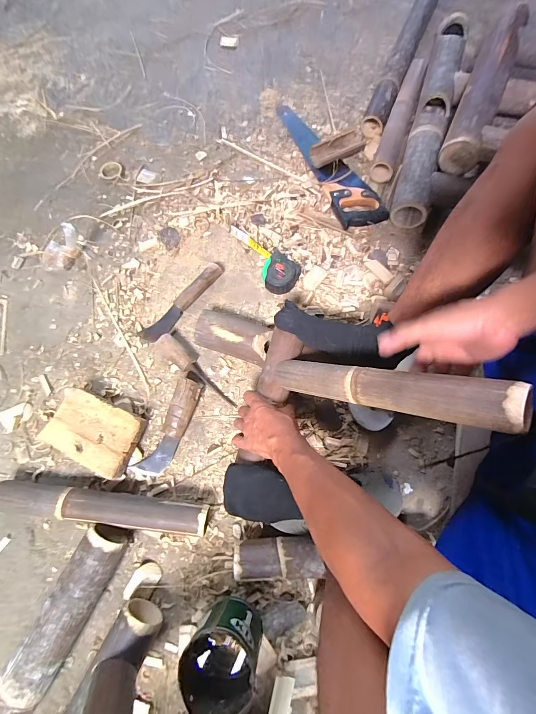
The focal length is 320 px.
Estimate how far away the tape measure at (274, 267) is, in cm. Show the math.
Edge pixels: (229, 230), (298, 279)
Real span across the view ≈ 19.5 cm
Span in the image = √((298 − 229)² + (279 − 230)²) = 85 px
Distance from the camera = focal length × real span / span in the image = 320 × 19.5 / 85 = 73.4 cm
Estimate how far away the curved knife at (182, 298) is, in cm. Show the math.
Edge pixels: (145, 341), (223, 266)
Real span across the view ≈ 24.1 cm
Span in the image = √((223 − 145)² + (341 − 266)²) = 108 px
Distance from the camera = focal length × real span / span in the image = 320 × 24.1 / 108 = 71.4 cm
